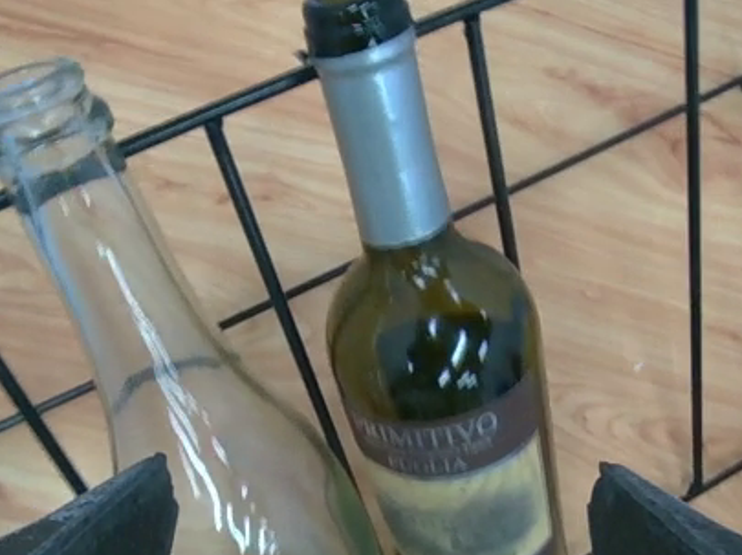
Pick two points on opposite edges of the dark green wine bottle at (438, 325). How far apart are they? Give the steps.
Physical size ≈ 6.9 cm
Opposite edges: (326, 341), (535, 312)
Size in pixels = √((535 − 326)² + (341 − 312)²) = 211 px
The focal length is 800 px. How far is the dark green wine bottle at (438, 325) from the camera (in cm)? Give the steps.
Distance from the camera = focal length × physical size / size in pixels = 800 × 6.9 / 211 = 26.2 cm
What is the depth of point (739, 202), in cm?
47.3
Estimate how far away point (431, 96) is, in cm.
46.0
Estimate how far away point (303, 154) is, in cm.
44.3
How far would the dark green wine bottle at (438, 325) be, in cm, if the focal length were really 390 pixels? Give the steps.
Distance from the camera = focal length × physical size / size in pixels = 390 × 6.9 / 211 = 12.8 cm
